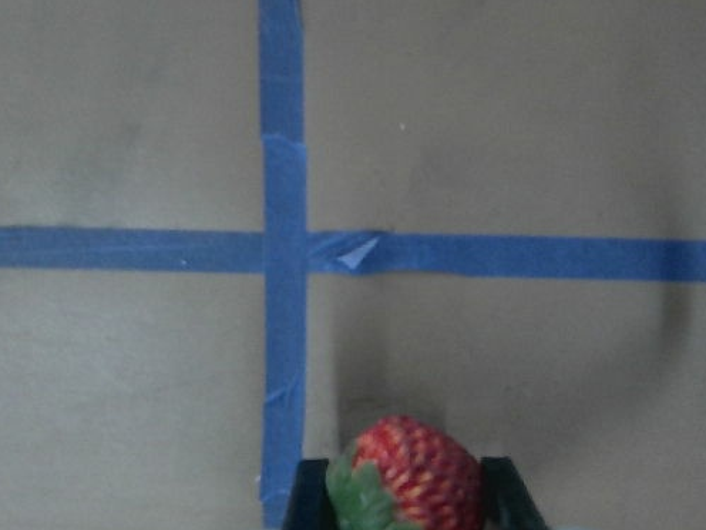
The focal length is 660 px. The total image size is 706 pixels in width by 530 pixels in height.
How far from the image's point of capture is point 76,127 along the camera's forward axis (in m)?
0.156

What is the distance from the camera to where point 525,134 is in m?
0.155

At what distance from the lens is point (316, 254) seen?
161mm

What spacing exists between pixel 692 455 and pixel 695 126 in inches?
3.26

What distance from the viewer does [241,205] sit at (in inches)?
6.26

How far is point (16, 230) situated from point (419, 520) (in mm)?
116

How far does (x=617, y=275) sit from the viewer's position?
16.1cm

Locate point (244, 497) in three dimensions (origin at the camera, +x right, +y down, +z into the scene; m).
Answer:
(-0.028, 0.061, 0.172)

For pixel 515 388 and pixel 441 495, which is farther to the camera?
pixel 515 388

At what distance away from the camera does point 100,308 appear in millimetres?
164

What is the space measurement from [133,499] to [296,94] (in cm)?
11.2

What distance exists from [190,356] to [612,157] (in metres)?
0.113

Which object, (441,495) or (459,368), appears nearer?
(441,495)

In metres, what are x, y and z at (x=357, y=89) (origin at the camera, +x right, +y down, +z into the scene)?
(0.001, -0.041, 0.154)

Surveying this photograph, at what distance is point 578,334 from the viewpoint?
0.164 m

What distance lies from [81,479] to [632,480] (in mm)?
142

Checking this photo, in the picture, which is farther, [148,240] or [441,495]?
[148,240]

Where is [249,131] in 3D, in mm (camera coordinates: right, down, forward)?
(-24, -31, 156)

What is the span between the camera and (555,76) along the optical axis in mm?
153

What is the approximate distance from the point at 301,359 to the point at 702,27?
0.401 feet

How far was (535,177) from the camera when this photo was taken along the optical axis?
0.157m
